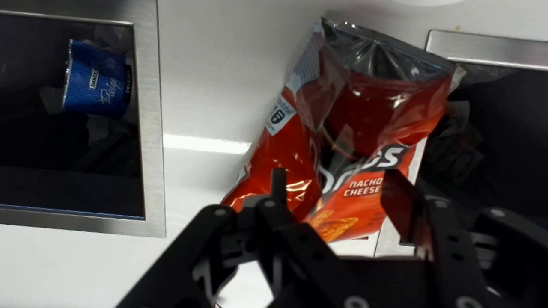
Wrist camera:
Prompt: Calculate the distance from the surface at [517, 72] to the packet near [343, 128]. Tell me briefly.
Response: About 17.0 centimeters apart.

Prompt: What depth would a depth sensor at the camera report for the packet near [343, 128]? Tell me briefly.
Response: The packet near [343, 128] sits about 14.6 centimeters away.

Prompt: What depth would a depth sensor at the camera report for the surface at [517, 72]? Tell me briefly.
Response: Maybe 22.6 centimeters.

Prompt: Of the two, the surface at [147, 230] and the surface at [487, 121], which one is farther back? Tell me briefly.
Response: Farther: the surface at [487, 121]

